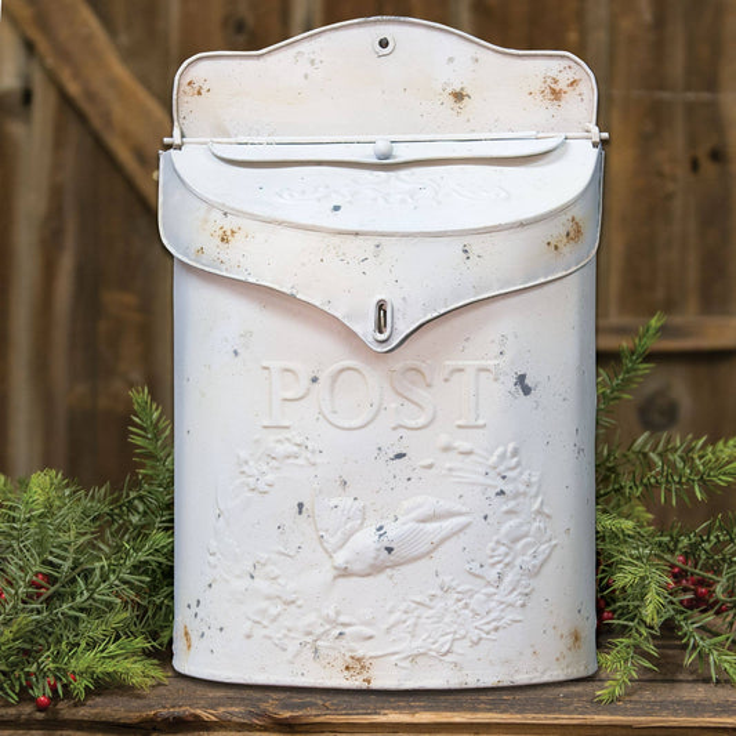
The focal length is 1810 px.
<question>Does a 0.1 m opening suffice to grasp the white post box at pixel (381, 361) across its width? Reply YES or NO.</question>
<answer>NO</answer>
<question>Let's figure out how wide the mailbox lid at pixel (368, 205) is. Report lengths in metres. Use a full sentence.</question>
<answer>The width of the mailbox lid at pixel (368, 205) is 0.256 m.</answer>
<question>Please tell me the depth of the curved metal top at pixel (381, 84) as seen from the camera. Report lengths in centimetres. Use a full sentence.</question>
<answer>The curved metal top at pixel (381, 84) has a depth from the camera of 110.9 cm.</answer>
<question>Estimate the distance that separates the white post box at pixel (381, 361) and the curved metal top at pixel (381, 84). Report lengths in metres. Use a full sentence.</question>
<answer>The segment joining the white post box at pixel (381, 361) and the curved metal top at pixel (381, 84) has a length of 0.196 m.</answer>
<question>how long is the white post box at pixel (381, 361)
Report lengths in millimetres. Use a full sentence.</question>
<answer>In the real world, the longest dimension of the white post box at pixel (381, 361) is about 379 mm.</answer>
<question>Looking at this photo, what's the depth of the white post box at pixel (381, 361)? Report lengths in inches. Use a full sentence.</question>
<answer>Relative to the camera, the white post box at pixel (381, 361) sits at a depth of 39.9 in.</answer>
